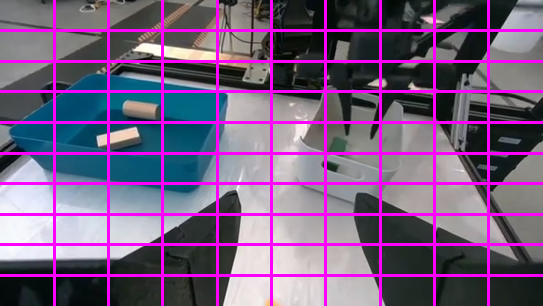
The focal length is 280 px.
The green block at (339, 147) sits 48 cm from the camera.
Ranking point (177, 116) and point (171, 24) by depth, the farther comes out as point (171, 24).
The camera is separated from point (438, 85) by 32 cm.
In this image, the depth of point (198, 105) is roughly 49 cm.
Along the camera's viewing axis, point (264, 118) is 54 cm out.
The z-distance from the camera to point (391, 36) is 28 cm.
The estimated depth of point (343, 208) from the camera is 40 cm.
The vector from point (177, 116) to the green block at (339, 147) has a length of 30 cm.
